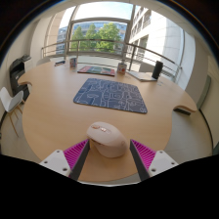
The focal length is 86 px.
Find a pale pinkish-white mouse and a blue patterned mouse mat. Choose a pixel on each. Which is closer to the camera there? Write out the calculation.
Pale pinkish-white mouse: at (108, 138), depth ≈ 17.8 cm
Blue patterned mouse mat: at (109, 95), depth ≈ 37.3 cm
Compare the depths: 17.8 < 37.3
Closer to the camera: pale pinkish-white mouse
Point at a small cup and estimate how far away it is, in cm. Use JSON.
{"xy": [121, 67], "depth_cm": 60.5}
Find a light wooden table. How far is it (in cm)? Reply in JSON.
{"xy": [49, 112], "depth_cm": 24.6}
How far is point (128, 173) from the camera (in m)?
0.152
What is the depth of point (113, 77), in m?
0.555
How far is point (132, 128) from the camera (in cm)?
25.7
